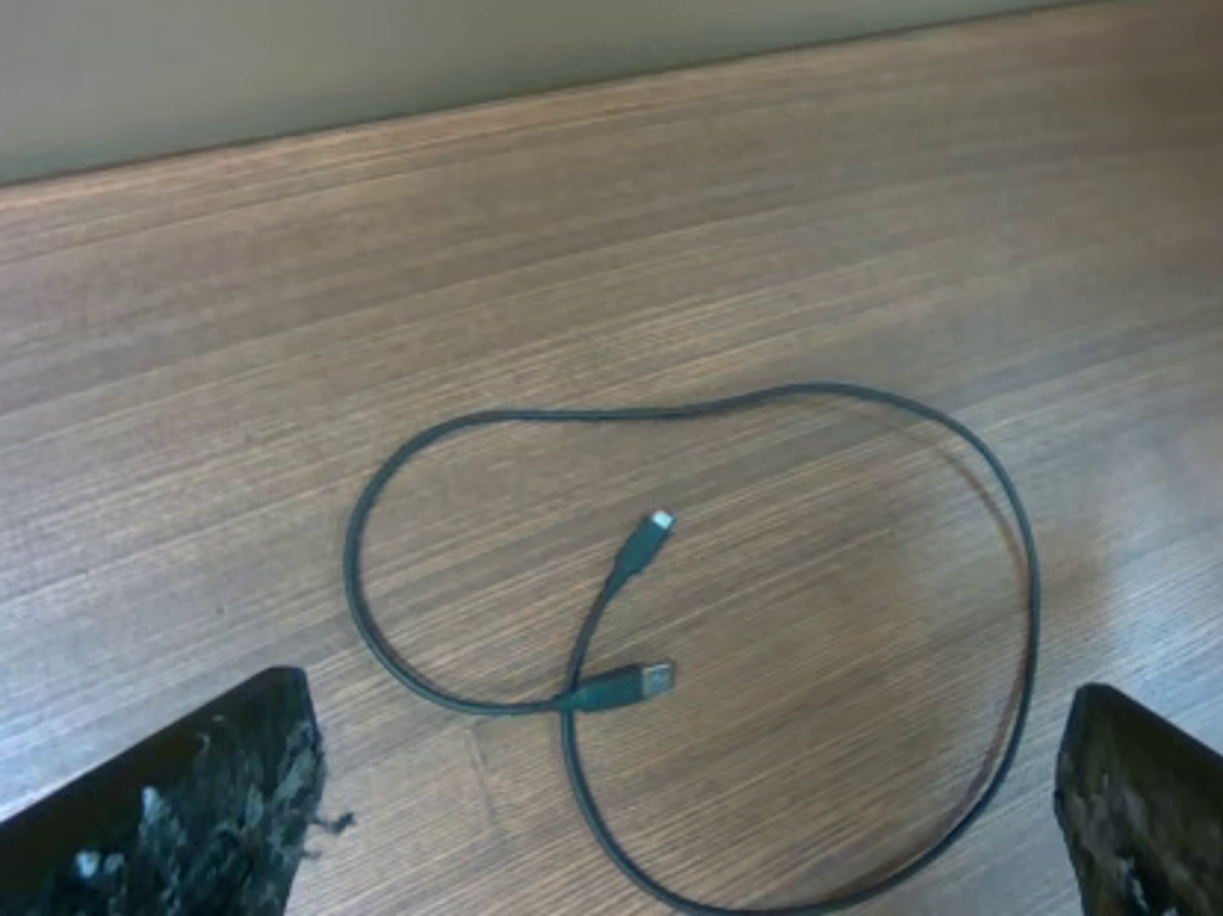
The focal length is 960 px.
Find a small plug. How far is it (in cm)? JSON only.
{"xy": [630, 684], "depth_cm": 37.8}
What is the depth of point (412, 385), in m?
0.416
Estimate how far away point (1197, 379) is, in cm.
53.3
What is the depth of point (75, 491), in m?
0.365
